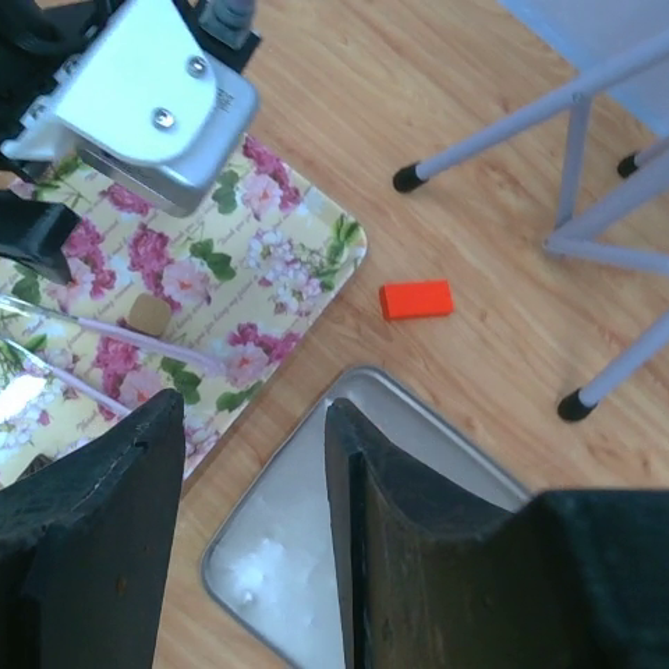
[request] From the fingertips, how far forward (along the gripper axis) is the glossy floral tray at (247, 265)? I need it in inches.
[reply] About 8.8 in
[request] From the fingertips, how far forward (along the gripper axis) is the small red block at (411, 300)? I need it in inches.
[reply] About 8.3 in
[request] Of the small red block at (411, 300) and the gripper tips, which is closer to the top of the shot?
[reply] The small red block at (411, 300)
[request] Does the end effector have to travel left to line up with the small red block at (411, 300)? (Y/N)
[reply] N
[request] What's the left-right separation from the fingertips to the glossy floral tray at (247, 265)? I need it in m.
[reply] 0.016 m to the left
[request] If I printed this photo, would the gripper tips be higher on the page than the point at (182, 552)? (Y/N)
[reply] Y
